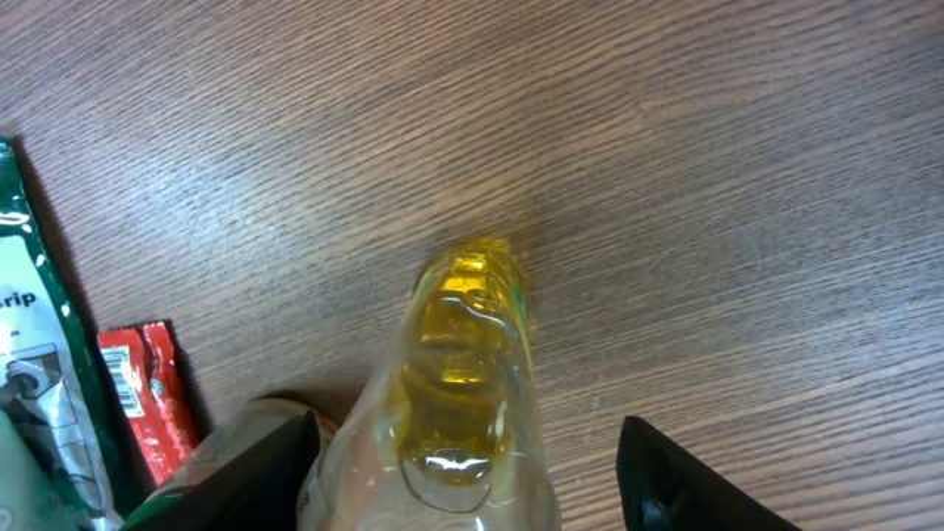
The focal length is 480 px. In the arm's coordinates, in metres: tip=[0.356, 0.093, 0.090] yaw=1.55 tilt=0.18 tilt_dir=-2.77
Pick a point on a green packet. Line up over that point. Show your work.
Green packet: pixel (50, 378)
Spot straight below the gripper: (486, 286)
Error right in the image ≈ -0.190 m
Error up in the image ≈ -0.045 m
Image right, in the arm's axes = (cos(yaw), sin(yaw)) = (cos(1.55), sin(1.55)) = (0.021, 1.000)
Image up, in the arm's axes = (-sin(yaw), cos(yaw)) = (-1.000, 0.021)
Move = error right · image right + error up · image up = -0.190 · (0.021, 1.000) + (-0.045) · (-1.000, 0.021) = (0.041, -0.191) m
Target = tip + move = (0.356, 0.093) + (0.041, -0.191) = (0.397, -0.098) m
Length of the move = √(0.041² + (-0.191)²) = 0.195 m
Already lined up (within 0.02 m)? 0.195 ≥ 0.02, so no
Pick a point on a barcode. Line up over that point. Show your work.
Barcode: pixel (115, 354)
Spot straight below the gripper: (486, 286)
Error right in the image ≈ -0.163 m
Error up in the image ≈ -0.035 m
Image right, in the arm's axes = (cos(yaw), sin(yaw)) = (cos(1.55), sin(1.55)) = (0.021, 1.000)
Image up, in the arm's axes = (-sin(yaw), cos(yaw)) = (-1.000, 0.021)
Move = error right · image right + error up · image up = -0.163 · (0.021, 1.000) + (-0.035) · (-1.000, 0.021) = (0.032, -0.164) m
Target = tip + move = (0.356, 0.093) + (0.032, -0.164) = (0.388, -0.071) m
Length of the move = √(0.032² + (-0.164)²) = 0.167 m
Already lined up (within 0.02 m)? 0.167 ≥ 0.02, so no
